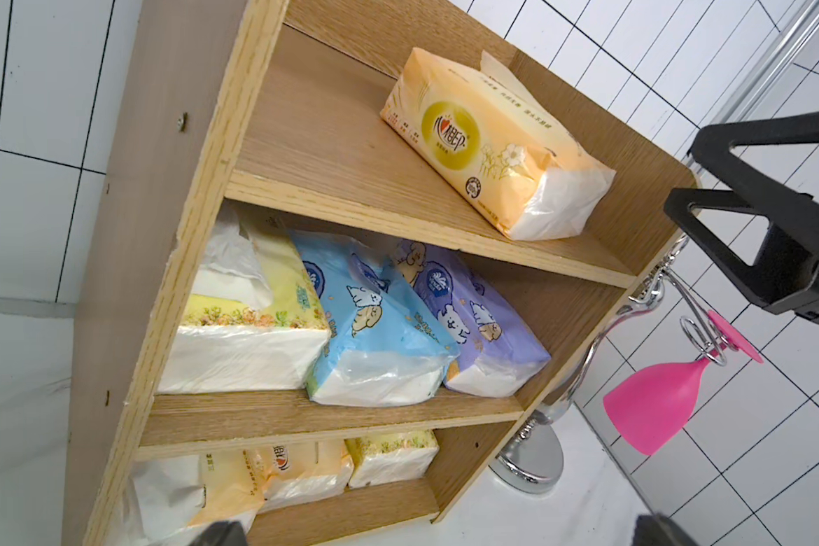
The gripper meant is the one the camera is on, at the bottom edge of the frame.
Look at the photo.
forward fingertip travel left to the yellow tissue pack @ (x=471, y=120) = 21 centimeters
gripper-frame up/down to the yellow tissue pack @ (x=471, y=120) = 4 centimeters up
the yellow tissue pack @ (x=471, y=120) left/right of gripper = right
